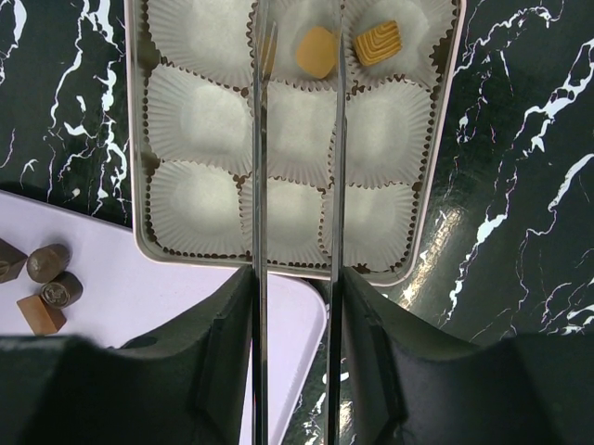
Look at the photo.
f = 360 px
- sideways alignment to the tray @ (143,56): left by 3.6 inches
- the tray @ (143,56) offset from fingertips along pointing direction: 5.2 inches
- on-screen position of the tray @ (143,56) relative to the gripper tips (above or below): above
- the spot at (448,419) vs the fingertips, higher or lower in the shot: lower
